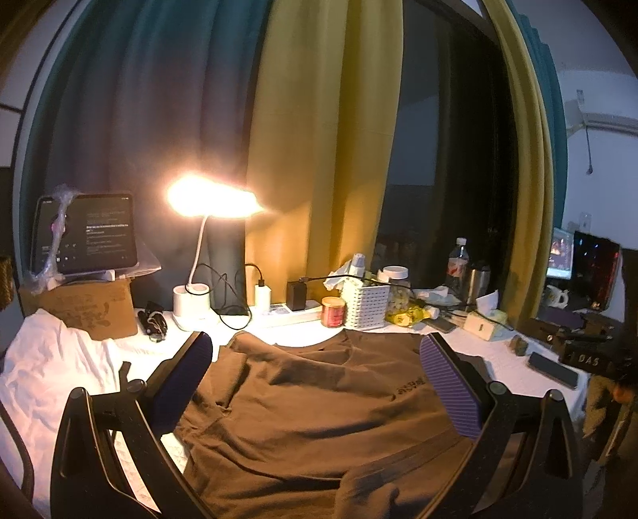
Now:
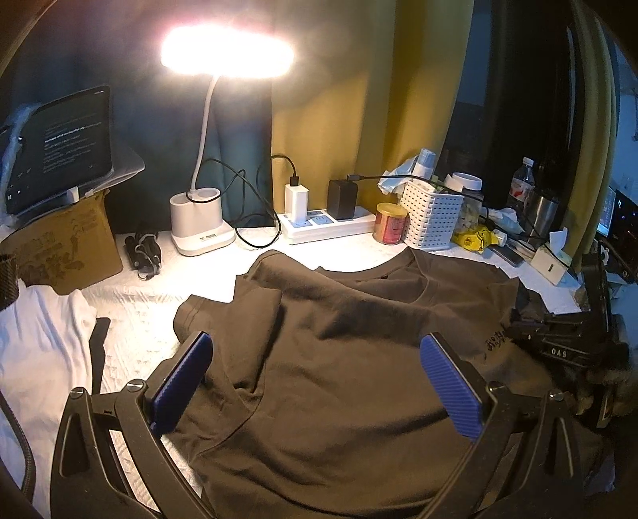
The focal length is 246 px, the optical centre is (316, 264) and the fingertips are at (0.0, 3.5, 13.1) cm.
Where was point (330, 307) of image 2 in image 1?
[276, 364]
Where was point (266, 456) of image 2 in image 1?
[229, 439]
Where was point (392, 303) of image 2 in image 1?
[317, 362]
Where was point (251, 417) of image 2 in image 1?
[224, 418]
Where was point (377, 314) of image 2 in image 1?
[306, 368]
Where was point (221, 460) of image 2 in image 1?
[202, 440]
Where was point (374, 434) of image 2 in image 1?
[298, 435]
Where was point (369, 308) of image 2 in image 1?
[300, 365]
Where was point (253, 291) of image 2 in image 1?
[229, 354]
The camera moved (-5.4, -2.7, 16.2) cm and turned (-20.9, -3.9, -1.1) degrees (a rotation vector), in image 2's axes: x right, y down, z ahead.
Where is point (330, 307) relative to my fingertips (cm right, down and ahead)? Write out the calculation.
Same point in image 1: (276, 364)
Lens distortion: too large to triangulate
Depth ≈ 25.3 cm
Right of the camera = (x - centre x) × depth / focal length = (330 - 316) × 25.3 / 246 = 1.4 cm
Down from the camera = (y - centre y) × depth / focal length = (307 - 264) × 25.3 / 246 = 4.4 cm
From the fingertips = (right, down, depth) - fingertips = (1.4, 4.4, 25.3) - (0.0, 3.5, 13.1) = (1.4, 0.9, 12.2) cm
Between the fingers? no
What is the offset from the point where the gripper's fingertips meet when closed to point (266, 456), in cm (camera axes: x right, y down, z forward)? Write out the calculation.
Same point in image 1: (229, 439)
Lens distortion: too large to triangulate
Depth ≈ 13.7 cm
Right of the camera ≈ -3.7 cm
Down from the camera ≈ 14.1 cm
From the fingertips = (right, down, depth) - fingertips = (-3.7, 14.1, 13.7) - (0.0, 3.5, 13.1) = (-3.7, 10.6, 0.6) cm
Between the fingers? no
